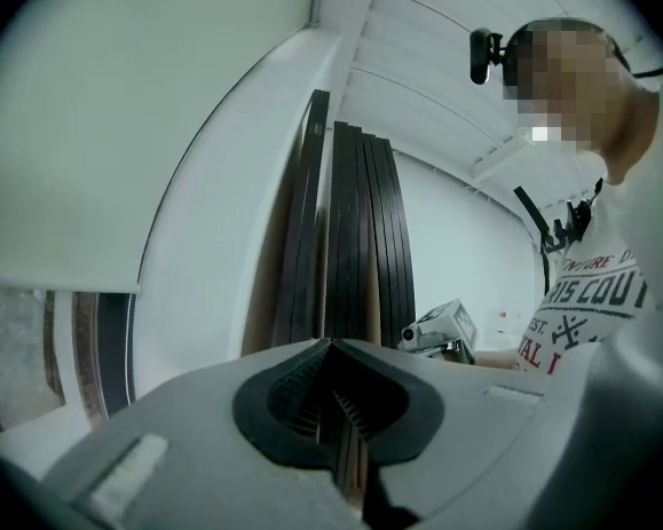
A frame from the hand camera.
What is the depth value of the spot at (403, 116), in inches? 49.9
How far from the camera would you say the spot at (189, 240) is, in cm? 29.4
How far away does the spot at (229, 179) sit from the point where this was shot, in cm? 32.1
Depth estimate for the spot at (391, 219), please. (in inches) 21.3
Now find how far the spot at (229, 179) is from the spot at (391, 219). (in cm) 47.6
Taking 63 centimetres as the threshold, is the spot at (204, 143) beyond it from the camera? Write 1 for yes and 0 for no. 0
